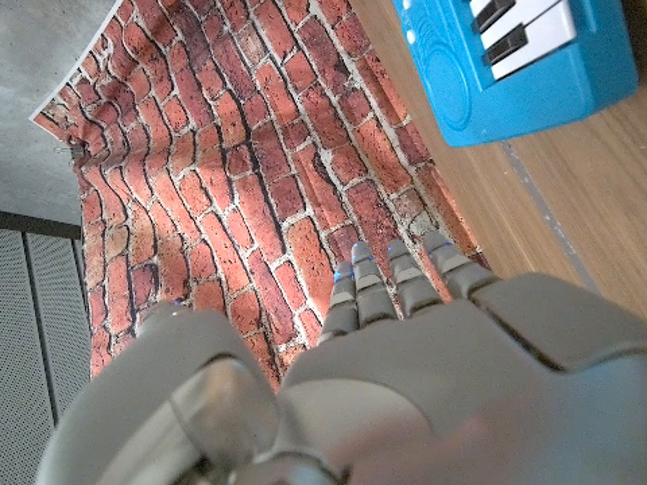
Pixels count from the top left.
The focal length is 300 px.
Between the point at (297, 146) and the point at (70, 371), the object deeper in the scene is the point at (70, 371).
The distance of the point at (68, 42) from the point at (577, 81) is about 121.9 centimeters.
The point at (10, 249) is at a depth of 125.0 centimeters.
